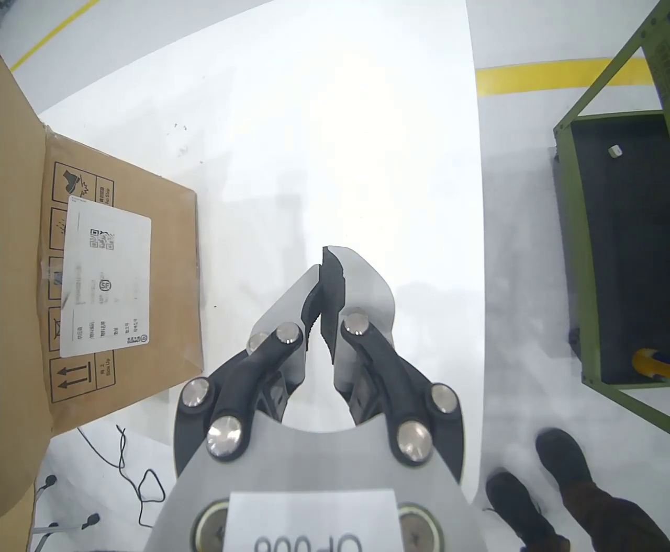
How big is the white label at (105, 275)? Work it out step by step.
Actual size: about 13.0 cm
Edge pixels: (104, 350), (106, 205)
Apparent size = sqrt((106 - 104)^2 + (350 - 205)^2) = 145 px
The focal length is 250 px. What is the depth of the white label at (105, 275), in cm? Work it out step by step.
Distance from the camera = focal length * actual size / apparent size = 250 * 13.0 / 145 = 22.4 cm
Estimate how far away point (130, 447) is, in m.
1.166
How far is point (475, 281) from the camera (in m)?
0.216
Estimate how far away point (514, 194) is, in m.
0.723
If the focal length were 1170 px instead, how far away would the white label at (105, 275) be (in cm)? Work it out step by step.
Distance from the camera = focal length * actual size / apparent size = 1170 * 13.0 / 145 = 104.9 cm
